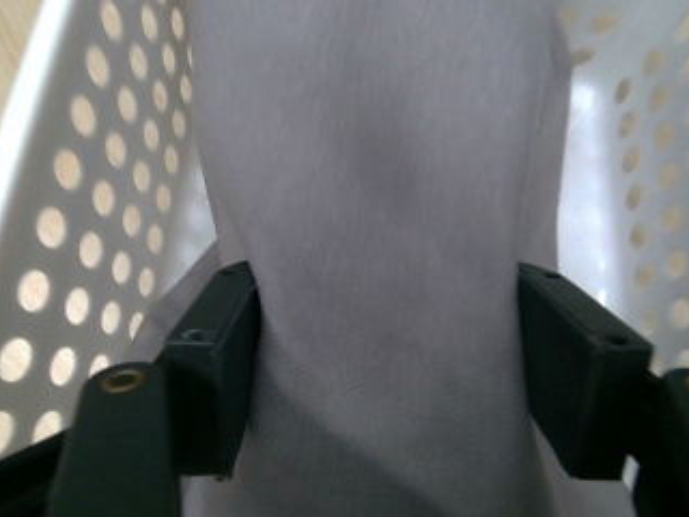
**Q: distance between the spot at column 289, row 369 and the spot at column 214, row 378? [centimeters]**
around 1.7 cm

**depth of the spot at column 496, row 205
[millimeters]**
around 88 mm

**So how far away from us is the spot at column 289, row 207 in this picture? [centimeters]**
around 8.5 cm

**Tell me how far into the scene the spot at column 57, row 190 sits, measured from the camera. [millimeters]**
around 101 mm

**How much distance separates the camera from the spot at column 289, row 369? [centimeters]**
around 8.2 cm

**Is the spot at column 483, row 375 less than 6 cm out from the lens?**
no

